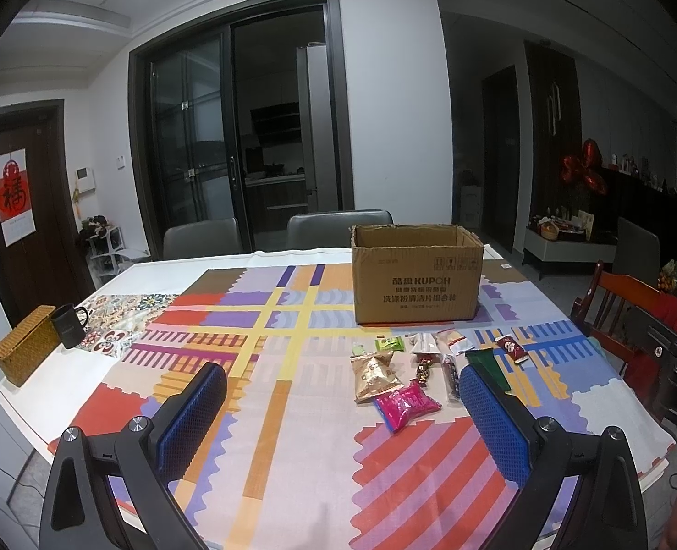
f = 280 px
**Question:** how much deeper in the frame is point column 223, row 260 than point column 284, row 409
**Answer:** Point column 223, row 260 is 587 millimetres farther back.

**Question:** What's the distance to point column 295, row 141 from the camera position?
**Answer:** It's roughly 3515 millimetres from the lens.

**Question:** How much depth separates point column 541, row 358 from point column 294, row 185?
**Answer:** Point column 294, row 185 sits 3135 millimetres further back.

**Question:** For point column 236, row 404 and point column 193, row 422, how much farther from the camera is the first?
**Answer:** Point column 236, row 404 sits 284 millimetres further back.

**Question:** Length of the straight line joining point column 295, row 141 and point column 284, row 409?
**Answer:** Estimated: 3778 millimetres.

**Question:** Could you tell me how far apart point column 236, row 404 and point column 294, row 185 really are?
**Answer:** It's about 3455 millimetres.

